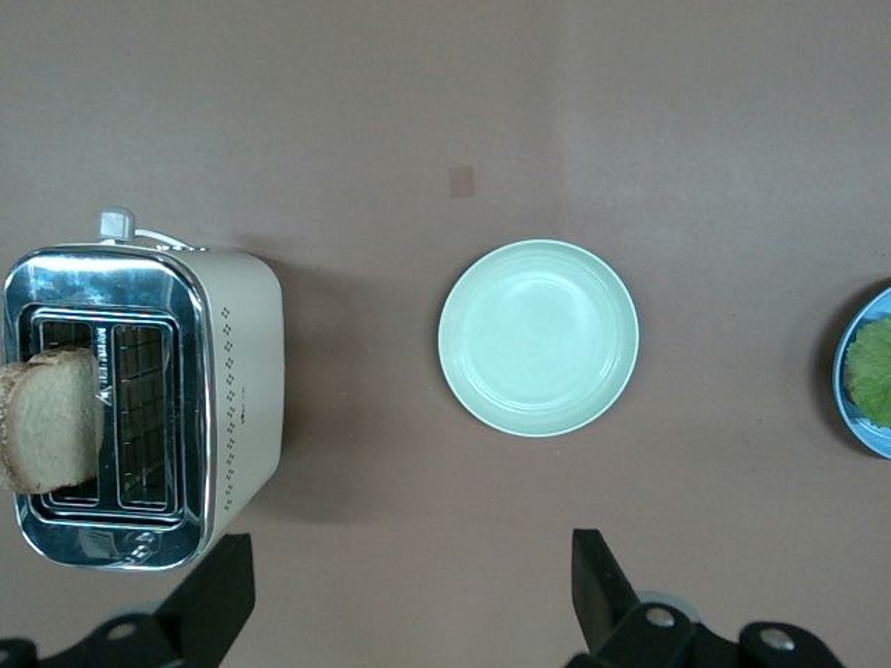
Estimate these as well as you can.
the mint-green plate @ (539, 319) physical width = 200 mm
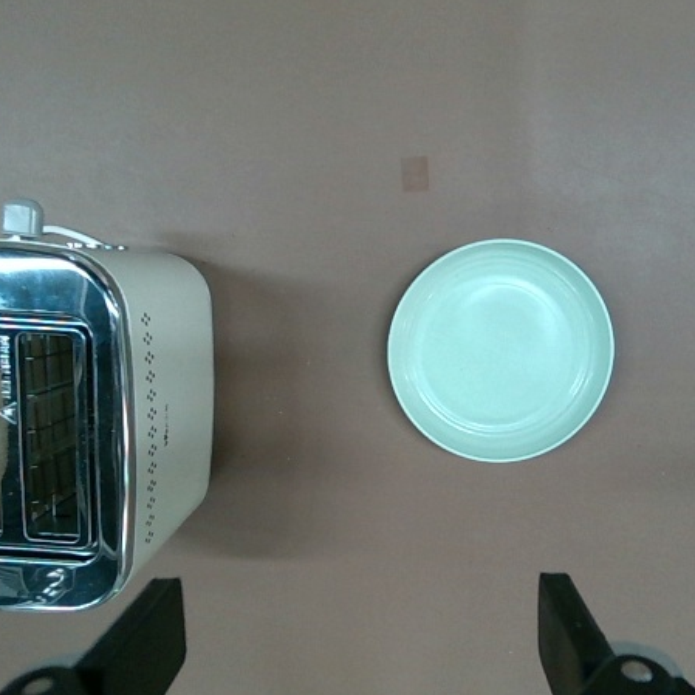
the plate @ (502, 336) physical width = 202 mm
